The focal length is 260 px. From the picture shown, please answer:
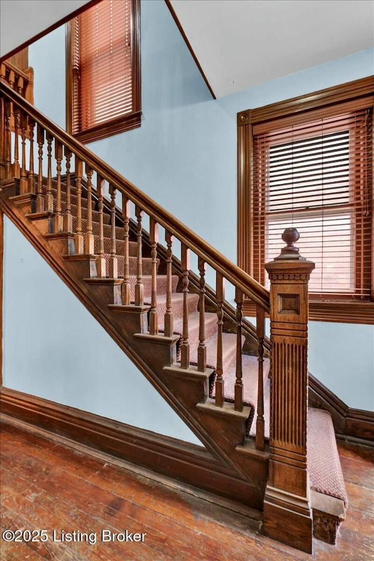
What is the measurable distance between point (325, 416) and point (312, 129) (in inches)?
83.7

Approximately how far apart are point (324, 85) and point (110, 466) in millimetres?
3069

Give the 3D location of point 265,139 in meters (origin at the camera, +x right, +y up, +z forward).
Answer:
(0.65, 1.17, 2.19)

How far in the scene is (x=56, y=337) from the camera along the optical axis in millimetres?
2131

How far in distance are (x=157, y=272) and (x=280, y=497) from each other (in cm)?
197

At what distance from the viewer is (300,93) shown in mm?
2037

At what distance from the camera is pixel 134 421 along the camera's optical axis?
1788 millimetres

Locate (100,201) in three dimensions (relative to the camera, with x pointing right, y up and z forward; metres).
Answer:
(-0.59, 0.54, 1.79)

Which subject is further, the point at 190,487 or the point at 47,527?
the point at 190,487

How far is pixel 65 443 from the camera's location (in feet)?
6.39

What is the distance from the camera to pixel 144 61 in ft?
9.13

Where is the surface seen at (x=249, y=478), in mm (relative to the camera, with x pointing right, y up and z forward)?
(322, -1025, 1359)

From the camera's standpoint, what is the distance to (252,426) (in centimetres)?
145

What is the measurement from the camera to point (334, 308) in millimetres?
1943

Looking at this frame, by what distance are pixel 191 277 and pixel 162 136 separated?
1459 mm

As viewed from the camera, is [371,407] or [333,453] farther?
[371,407]

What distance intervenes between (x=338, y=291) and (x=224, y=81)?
1.89 meters

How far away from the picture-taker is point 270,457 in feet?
4.12

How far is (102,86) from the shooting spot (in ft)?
10.5

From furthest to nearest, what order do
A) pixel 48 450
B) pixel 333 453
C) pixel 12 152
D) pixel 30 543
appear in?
pixel 12 152, pixel 48 450, pixel 333 453, pixel 30 543

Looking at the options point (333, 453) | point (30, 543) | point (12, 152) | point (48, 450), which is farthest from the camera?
point (12, 152)

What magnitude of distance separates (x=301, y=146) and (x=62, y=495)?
2.81 metres

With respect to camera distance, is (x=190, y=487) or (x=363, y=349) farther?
(x=363, y=349)
